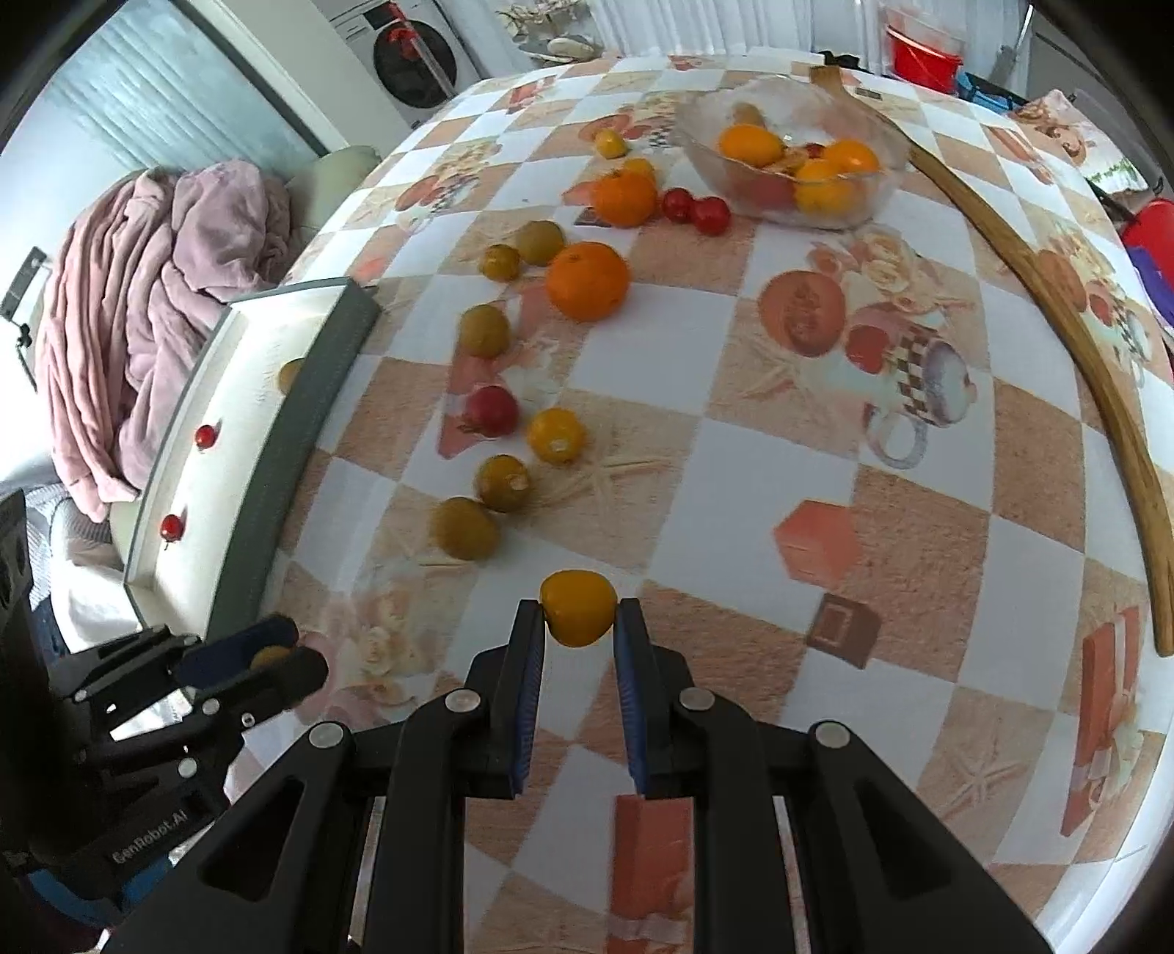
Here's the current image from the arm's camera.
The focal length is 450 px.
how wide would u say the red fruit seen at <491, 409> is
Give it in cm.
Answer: 2.3 cm
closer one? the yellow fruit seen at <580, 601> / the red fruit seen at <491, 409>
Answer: the yellow fruit
